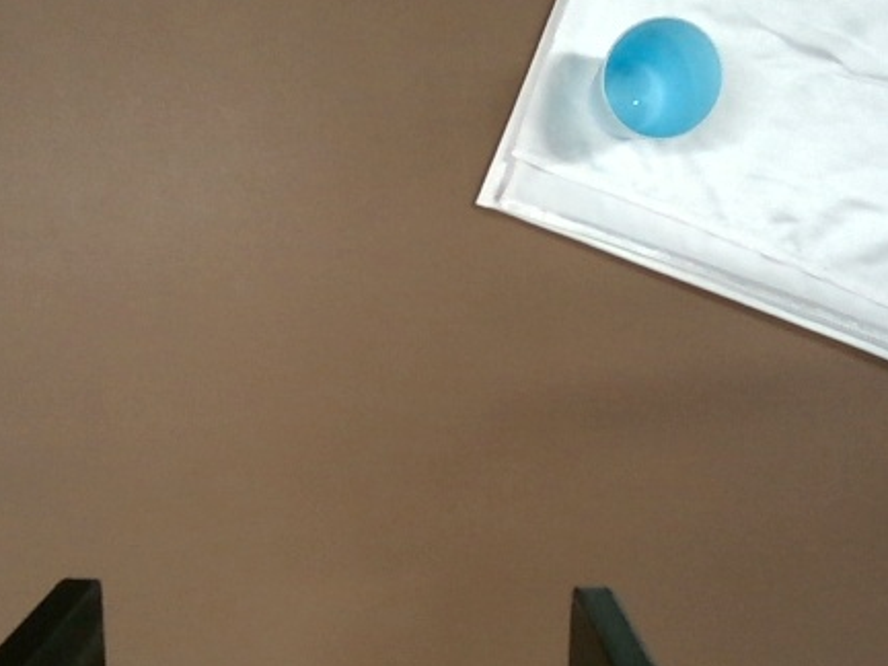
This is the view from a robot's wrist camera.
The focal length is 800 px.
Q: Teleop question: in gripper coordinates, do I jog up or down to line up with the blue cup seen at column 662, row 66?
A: Up.
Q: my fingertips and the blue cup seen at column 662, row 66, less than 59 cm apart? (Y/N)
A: Y.
